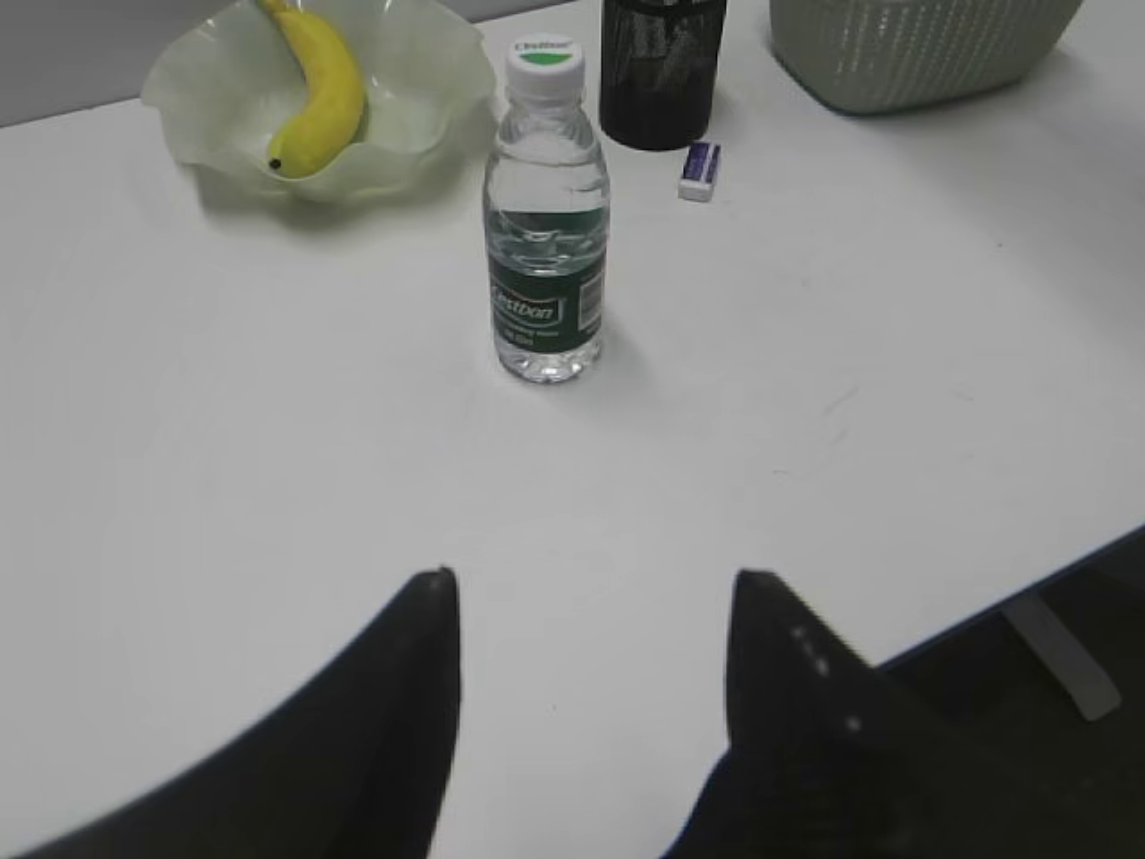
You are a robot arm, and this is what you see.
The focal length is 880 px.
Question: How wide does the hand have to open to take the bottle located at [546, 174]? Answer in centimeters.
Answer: Probably around 5.4 cm.

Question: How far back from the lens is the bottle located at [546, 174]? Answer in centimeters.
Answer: Close to 35.6 cm.

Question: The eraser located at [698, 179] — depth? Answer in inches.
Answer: 22.0 in, roughly.

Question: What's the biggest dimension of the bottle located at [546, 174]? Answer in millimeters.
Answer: 169 mm or so.

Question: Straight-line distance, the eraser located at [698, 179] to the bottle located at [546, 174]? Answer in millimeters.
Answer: Straight line: 226 mm.

